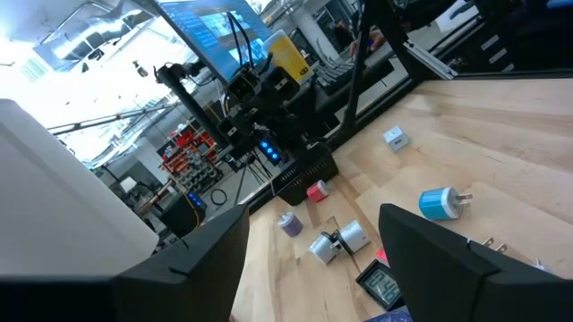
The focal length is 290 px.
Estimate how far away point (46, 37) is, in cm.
317.0
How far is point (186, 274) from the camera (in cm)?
5.8
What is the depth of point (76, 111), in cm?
368.6
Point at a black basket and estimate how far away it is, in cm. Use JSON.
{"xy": [315, 168], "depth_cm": 61.5}
